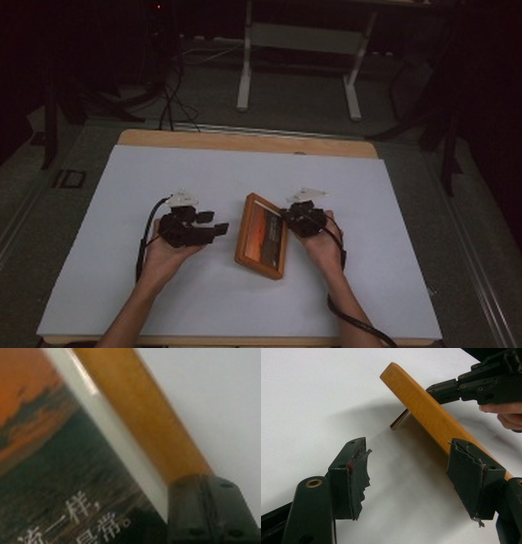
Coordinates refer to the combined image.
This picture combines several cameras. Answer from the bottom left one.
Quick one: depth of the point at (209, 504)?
Approximately 8.7 cm.
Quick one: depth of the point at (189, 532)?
Approximately 7.7 cm.
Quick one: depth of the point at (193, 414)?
Approximately 16.4 cm.
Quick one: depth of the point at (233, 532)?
Approximately 7.7 cm.
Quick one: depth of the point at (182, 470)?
Approximately 10.8 cm.
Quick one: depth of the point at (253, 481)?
Approximately 14.4 cm.
